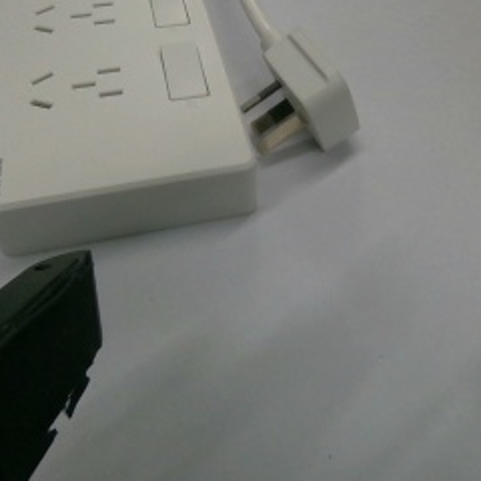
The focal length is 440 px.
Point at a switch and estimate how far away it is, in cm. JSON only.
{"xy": [179, 55], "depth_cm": 16.2}
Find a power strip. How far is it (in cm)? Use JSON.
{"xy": [115, 157], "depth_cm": 13.6}
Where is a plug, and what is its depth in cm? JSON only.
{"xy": [315, 109], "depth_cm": 14.6}
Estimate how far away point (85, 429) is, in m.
0.117
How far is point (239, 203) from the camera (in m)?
0.149
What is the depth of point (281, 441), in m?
0.116
